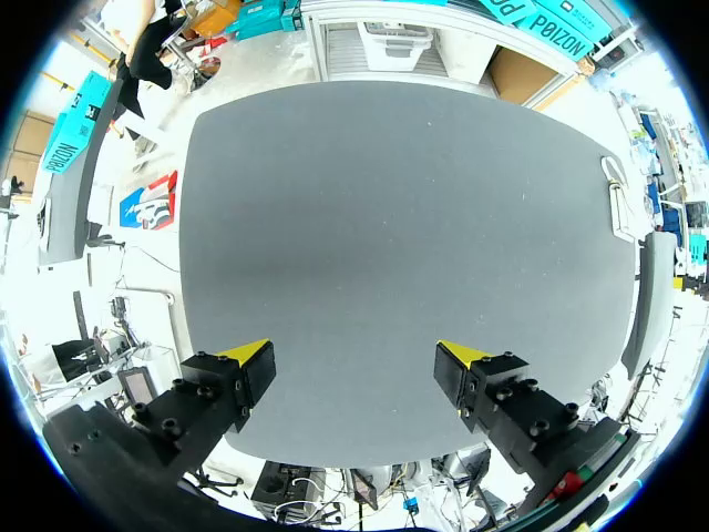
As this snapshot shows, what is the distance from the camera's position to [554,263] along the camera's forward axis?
313 millimetres

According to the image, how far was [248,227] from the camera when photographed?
1.017ft

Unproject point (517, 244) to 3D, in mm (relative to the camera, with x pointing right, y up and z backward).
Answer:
(265, 32, -312)

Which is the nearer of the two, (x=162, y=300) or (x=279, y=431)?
(x=279, y=431)

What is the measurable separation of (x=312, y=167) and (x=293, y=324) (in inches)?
8.73

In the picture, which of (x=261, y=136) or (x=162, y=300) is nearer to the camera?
(x=261, y=136)

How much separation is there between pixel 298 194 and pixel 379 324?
0.211 m

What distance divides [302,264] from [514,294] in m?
0.334

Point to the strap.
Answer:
[606, 165]

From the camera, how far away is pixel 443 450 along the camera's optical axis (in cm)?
32.9

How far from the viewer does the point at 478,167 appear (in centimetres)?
30.7

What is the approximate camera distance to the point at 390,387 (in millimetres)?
322

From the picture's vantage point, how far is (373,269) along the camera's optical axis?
313mm

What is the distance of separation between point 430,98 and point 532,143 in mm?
216

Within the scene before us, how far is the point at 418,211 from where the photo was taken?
31.0 cm

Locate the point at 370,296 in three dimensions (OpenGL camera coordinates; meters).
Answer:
(0.022, -0.044, -0.315)

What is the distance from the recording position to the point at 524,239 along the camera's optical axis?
1.023 ft

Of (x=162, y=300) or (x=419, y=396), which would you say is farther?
(x=162, y=300)
